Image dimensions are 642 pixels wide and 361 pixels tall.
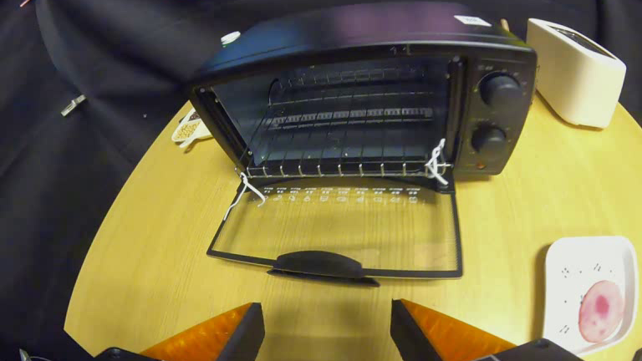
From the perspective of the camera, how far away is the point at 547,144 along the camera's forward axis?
301mm

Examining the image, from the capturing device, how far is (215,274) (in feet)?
1.01

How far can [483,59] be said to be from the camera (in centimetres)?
17.1

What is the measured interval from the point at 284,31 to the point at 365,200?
0.812 ft

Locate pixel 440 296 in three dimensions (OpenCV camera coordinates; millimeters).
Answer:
(115, 127, 224)

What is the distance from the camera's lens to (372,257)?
0.27m

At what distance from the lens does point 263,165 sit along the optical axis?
33.1 cm

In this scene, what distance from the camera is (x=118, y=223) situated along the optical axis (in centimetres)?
44.4

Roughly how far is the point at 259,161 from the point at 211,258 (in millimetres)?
159

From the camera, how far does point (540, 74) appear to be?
13.31 inches

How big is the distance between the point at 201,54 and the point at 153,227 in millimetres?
588

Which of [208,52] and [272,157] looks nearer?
[272,157]

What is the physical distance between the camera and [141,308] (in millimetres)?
299

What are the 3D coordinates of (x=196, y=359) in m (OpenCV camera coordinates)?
(-0.049, 0.078, 0.076)

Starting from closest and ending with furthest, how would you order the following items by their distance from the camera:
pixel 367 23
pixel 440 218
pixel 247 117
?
1. pixel 367 23
2. pixel 440 218
3. pixel 247 117

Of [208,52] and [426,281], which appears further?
[208,52]

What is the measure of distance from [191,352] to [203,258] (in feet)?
0.90

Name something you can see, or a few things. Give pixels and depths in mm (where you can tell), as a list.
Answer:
- black toaster oven (371, 93)
- white toaster-like appliance (576, 84)
- white square plate (572, 260)
- round pink slice (601, 310)
- handle (321, 266): 241 mm
- wire rack (342, 134)
